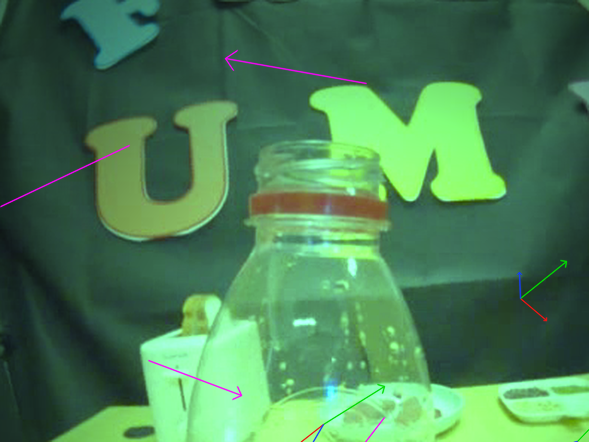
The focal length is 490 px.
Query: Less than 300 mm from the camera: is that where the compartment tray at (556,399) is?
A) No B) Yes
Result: A) No
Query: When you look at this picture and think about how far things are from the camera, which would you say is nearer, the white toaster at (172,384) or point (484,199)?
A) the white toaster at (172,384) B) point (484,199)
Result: A) the white toaster at (172,384)
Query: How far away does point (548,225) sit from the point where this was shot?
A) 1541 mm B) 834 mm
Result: B) 834 mm
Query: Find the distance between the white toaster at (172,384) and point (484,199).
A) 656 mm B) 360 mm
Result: A) 656 mm
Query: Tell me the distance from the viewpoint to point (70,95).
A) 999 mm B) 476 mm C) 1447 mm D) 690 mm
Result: A) 999 mm
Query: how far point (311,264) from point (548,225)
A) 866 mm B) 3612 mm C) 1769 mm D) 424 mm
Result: A) 866 mm
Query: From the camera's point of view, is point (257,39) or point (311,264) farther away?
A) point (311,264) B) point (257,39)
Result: B) point (257,39)
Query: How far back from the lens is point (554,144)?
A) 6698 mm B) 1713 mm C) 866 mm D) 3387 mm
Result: C) 866 mm
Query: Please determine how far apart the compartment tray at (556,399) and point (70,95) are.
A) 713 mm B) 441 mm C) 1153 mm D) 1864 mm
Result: C) 1153 mm
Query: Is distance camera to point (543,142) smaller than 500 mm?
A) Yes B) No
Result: B) No
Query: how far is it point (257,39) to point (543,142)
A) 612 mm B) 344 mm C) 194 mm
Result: A) 612 mm
